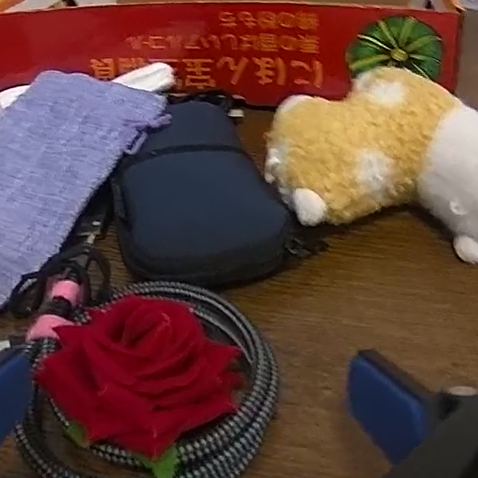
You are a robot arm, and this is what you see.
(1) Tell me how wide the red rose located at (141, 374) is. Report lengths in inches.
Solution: 1.9 inches
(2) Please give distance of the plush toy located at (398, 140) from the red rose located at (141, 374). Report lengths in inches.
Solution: 6.2 inches
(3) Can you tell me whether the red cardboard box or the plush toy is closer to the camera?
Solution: the plush toy
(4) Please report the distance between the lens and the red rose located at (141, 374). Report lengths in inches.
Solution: 6.6 inches
